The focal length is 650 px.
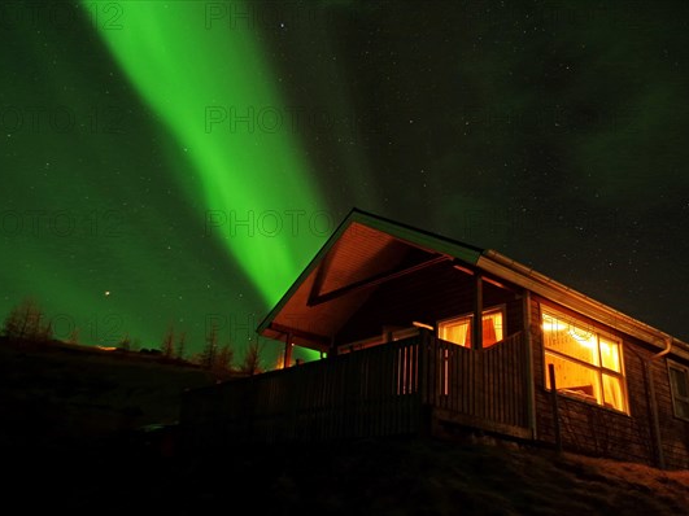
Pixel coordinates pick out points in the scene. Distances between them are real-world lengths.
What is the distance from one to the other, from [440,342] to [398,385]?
100 centimetres

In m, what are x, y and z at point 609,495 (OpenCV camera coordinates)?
(3.78, 3.41, 9.42)

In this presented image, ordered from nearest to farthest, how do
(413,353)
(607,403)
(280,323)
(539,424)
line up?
(413,353) < (539,424) < (607,403) < (280,323)

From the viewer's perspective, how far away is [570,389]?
15.6 m

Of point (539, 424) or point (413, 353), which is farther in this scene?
point (539, 424)

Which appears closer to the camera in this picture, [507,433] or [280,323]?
[507,433]

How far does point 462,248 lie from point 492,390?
9.01 feet

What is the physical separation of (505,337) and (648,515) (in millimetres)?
5153

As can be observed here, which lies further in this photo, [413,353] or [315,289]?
[315,289]

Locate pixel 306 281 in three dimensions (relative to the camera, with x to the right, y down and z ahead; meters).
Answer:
(-1.01, 0.65, 17.55)

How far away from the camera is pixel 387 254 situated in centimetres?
1699

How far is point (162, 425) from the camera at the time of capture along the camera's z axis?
60.2 feet

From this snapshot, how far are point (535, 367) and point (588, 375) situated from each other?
12.2ft

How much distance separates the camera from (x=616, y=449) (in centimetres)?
1472

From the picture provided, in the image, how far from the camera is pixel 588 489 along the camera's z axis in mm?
9600

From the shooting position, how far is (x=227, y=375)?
62299 millimetres

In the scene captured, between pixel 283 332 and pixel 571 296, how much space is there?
8.42 meters

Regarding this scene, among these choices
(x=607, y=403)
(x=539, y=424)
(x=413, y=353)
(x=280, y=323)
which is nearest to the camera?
(x=413, y=353)

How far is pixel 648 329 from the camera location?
16.5 metres

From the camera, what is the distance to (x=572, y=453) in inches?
530

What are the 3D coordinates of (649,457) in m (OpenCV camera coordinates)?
(7.23, 4.72, 15.63)

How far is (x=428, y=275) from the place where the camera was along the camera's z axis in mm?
16465

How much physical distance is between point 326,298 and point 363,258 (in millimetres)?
1431
